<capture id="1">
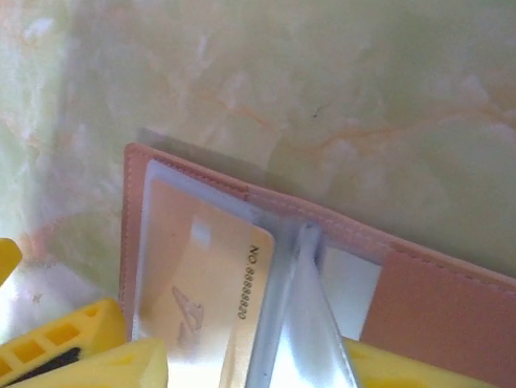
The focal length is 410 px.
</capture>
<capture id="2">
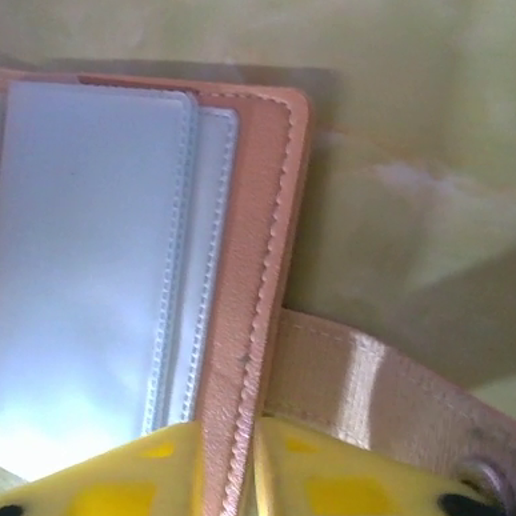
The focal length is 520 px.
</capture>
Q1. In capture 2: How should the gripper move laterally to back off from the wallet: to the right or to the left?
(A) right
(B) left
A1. A

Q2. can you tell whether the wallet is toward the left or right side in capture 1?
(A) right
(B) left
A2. A

